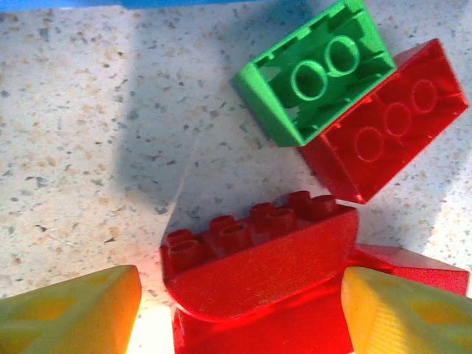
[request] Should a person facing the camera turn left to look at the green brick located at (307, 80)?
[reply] yes
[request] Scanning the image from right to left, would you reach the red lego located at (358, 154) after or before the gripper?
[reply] before
